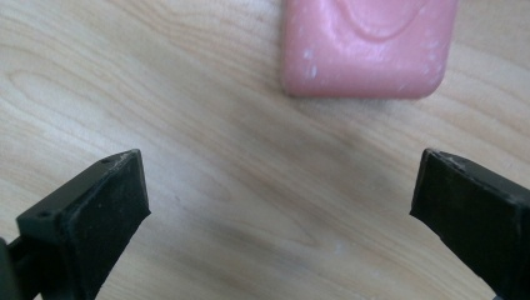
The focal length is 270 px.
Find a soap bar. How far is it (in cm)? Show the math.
Pixel: (368, 46)
Opposite edges: (283, 49), (449, 49)
Size in pixels = 449 - 283 = 166 px
Actual size ≈ 5.1 cm
Distance from the camera = focal length * actual size / size in pixels = 270 * 5.1 / 166 = 8.3 cm
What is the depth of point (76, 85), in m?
0.11
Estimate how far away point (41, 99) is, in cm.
11.3
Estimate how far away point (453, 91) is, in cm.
11.2
